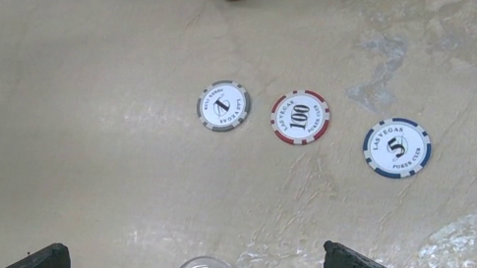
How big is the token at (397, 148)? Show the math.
Real span ≈ 4.0 cm
Endpoints: (397, 118), (397, 178)
Span in the image = 178 - 118 = 60 px
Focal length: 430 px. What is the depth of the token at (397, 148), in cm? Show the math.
Distance from the camera = focal length × real span / span in the image = 430 × 4.0 / 60 = 28.7 cm
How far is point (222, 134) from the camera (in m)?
0.313
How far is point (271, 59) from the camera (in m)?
0.316
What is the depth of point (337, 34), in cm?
30.4
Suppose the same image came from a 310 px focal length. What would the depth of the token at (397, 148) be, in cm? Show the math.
Distance from the camera = focal length × real span / span in the image = 310 × 4.0 / 60 = 20.7 cm
